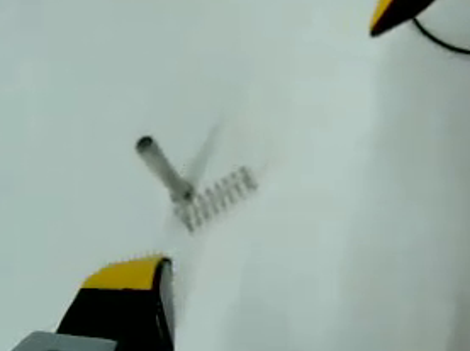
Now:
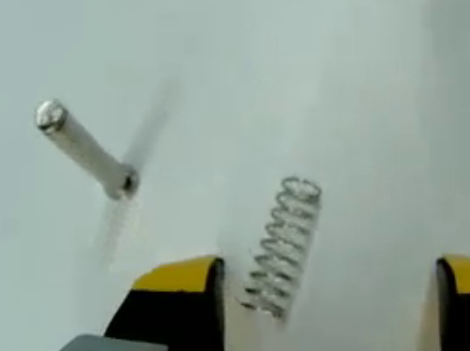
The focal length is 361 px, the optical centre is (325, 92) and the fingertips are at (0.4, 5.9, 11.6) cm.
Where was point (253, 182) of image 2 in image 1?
[298, 193]
